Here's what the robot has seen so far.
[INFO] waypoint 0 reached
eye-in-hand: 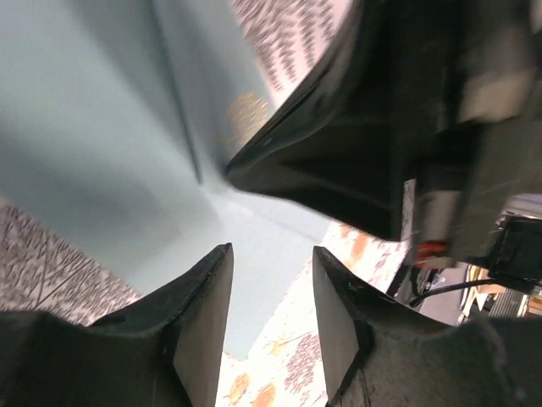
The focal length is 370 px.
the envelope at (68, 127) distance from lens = 5 in
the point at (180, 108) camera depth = 6 in
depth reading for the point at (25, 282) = 5 in
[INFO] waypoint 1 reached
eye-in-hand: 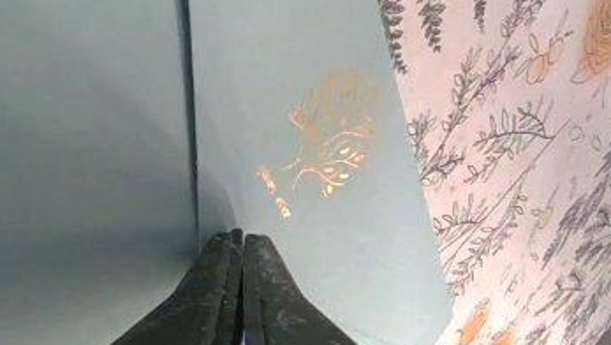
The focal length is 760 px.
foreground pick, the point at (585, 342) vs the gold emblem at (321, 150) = the gold emblem at (321, 150)
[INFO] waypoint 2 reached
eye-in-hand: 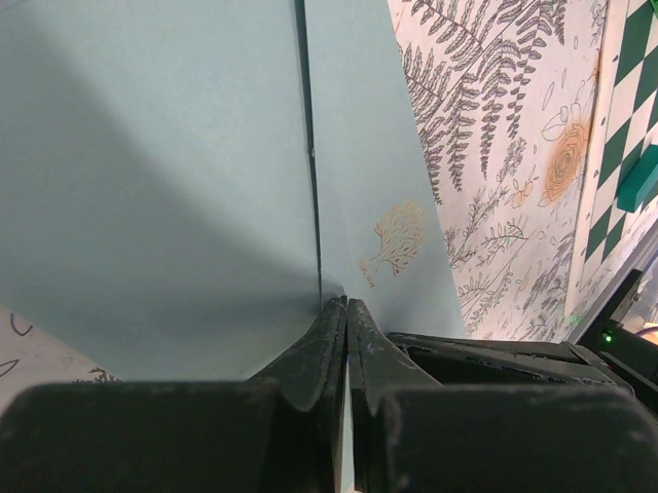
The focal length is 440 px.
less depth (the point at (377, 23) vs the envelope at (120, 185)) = the envelope at (120, 185)
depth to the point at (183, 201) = 4 in
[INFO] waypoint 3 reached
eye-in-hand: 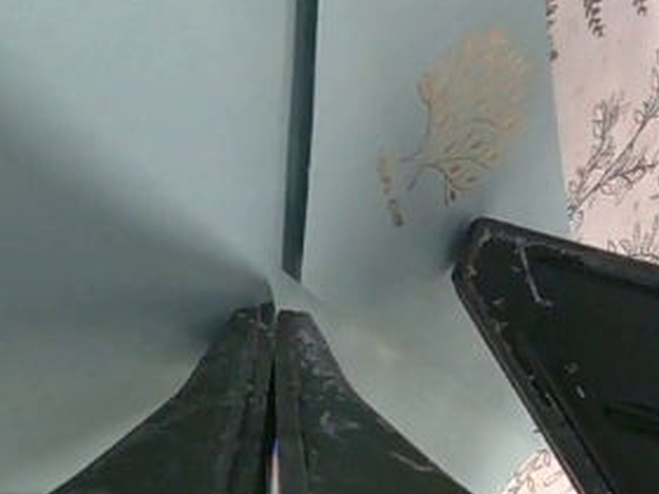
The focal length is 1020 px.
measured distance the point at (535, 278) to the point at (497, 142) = 1 in
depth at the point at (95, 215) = 5 in
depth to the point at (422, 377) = 8 in
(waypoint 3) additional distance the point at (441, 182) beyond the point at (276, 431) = 3 in
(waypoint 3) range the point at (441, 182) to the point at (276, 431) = 3 in
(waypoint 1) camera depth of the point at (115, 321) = 5 in
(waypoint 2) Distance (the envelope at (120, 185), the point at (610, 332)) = 20 in
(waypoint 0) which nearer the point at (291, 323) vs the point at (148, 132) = the point at (148, 132)
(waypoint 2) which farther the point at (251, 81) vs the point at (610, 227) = the point at (610, 227)
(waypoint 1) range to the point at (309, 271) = 7 in
